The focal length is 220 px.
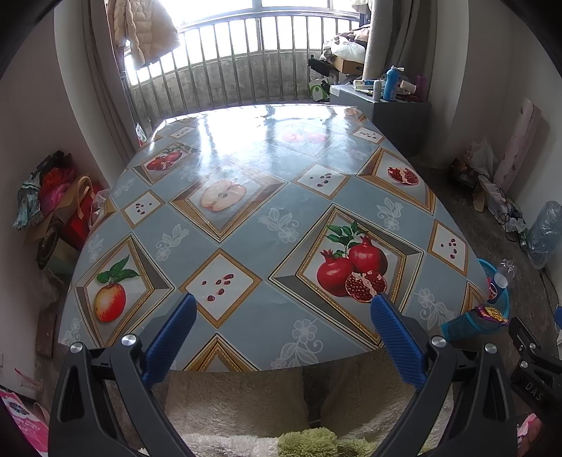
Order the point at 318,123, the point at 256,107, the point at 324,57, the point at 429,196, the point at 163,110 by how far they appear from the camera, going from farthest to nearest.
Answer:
the point at 163,110 > the point at 324,57 > the point at 256,107 > the point at 318,123 > the point at 429,196

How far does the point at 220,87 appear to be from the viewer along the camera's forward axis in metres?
1.820

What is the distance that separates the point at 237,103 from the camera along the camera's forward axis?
6.579ft

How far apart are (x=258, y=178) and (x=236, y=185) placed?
0.036 m

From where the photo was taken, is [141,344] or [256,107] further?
[256,107]

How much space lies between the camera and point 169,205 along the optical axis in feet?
0.999

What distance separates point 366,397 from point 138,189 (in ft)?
1.553

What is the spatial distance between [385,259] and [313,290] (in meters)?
0.093

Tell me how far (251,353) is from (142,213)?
0.273 m

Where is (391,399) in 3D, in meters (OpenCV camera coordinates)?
(0.110, 0.162, 0.149)

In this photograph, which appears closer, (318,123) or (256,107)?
(318,123)

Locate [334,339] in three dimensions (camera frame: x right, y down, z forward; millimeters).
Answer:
(49, 93, 178)

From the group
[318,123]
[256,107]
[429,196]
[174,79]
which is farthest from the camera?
[174,79]

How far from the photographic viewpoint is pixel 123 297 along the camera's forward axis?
0.206 m

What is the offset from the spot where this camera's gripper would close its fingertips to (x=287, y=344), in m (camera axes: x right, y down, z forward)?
(0.006, 0.062, 0.048)

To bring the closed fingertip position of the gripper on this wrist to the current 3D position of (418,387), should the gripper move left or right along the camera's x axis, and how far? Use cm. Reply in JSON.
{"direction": "right", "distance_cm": 4.7}

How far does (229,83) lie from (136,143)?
130.8 cm

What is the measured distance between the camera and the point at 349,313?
7.54 inches

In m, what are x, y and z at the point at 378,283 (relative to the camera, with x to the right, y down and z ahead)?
(0.102, 0.049, 0.208)

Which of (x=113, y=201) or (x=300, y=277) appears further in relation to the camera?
(x=113, y=201)

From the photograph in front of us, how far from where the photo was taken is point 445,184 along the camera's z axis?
3.329 ft

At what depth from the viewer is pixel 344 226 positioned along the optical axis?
0.259 meters

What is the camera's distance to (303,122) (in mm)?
456

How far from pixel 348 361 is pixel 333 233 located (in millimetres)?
146

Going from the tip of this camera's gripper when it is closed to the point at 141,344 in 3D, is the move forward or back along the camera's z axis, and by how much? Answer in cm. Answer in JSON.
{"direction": "back", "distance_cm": 6.9}

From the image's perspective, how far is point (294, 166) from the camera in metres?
0.343

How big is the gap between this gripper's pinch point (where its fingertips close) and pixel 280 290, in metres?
0.085
